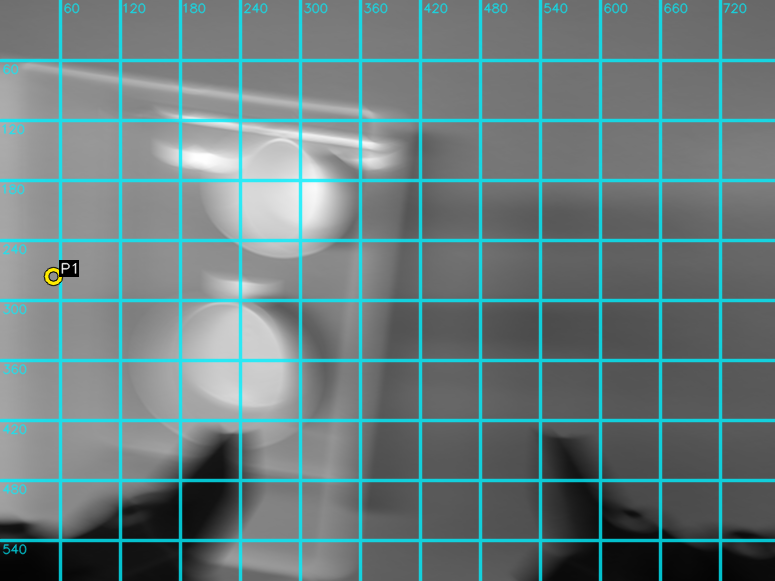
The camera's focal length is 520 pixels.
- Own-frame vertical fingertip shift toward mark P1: up
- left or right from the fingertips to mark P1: left
